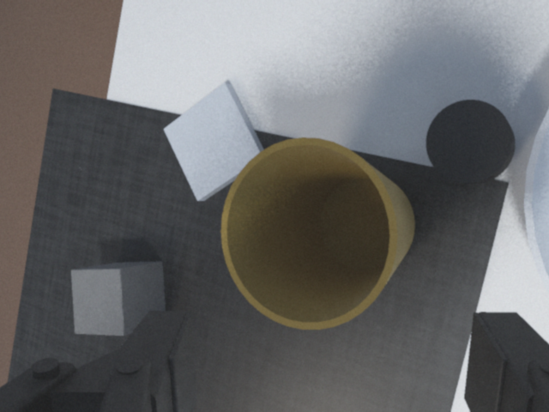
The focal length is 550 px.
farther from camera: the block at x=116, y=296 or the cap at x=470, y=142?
the block
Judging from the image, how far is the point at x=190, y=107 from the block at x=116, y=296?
12.5 centimeters
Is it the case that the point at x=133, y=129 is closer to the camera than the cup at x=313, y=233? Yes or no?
no
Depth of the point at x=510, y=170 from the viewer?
26.5 centimeters
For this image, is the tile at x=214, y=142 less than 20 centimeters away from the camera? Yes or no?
no
